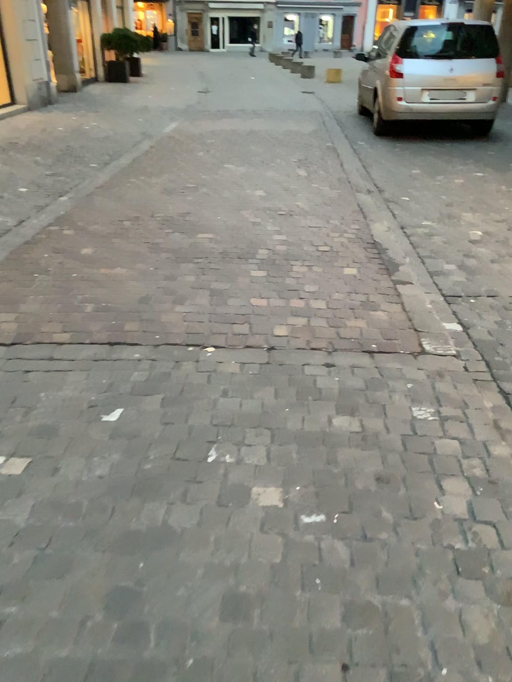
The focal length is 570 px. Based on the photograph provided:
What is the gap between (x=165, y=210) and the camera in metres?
4.97

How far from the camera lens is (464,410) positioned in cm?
229

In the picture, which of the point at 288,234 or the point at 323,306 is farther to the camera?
the point at 288,234

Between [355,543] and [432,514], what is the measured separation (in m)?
0.29

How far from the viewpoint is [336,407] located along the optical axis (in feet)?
7.50

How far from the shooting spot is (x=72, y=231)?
15.1 feet

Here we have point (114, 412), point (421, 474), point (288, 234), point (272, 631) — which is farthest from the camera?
point (288, 234)

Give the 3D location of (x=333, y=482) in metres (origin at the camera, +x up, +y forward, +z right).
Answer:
(-0.49, 1.88, 0.26)

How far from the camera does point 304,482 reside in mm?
1877

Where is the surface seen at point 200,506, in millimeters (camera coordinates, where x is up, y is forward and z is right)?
(-539, 1768, -171)

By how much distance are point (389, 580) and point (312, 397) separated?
0.93 meters

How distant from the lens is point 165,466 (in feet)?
6.36

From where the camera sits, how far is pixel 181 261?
12.6ft

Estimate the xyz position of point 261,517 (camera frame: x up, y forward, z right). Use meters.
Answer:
(-0.56, 1.73, 0.02)

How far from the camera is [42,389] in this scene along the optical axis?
2.40 m

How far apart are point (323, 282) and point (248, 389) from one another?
1313 millimetres

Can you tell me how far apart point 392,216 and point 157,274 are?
232cm

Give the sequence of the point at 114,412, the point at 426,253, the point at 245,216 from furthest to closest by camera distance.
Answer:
the point at 245,216, the point at 426,253, the point at 114,412

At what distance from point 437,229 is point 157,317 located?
2.66m

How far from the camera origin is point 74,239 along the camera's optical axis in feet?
14.4

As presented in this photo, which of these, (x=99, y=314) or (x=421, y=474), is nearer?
(x=421, y=474)

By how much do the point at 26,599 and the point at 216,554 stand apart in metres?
0.50

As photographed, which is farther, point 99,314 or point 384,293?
point 384,293
